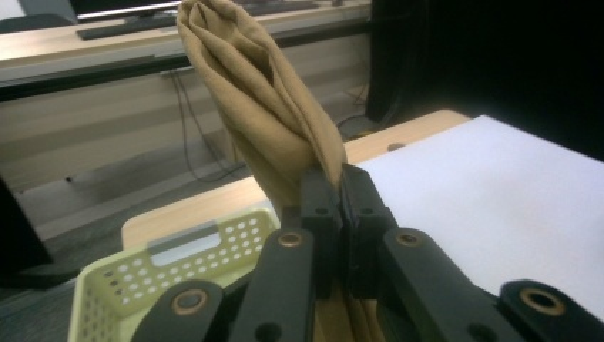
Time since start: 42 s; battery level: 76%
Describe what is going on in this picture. A dark gripper is holding up a piece of fabric over a light wooden table. A plastic container with holes in its sides and a large white surface are on either side. Behind them is another desk with a keyboard on it, and some cables hang down below.
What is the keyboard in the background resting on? The keyboard is on the desk at the back.
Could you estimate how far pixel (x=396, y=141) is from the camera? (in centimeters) Around 69.2 cm.
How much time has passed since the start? 42 s
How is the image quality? The picture is slightly soft and grainy, with dim indoor lighting and a very dark area at the upper right.
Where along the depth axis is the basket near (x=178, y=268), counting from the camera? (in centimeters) About 36.6 cm.
